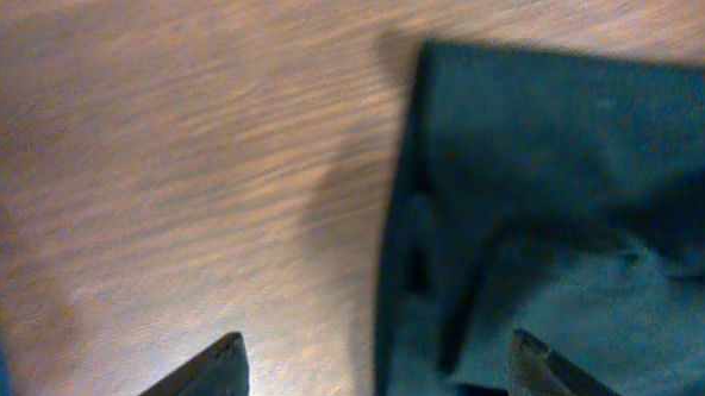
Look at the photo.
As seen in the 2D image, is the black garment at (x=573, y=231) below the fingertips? no
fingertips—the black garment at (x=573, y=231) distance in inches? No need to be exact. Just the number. 5
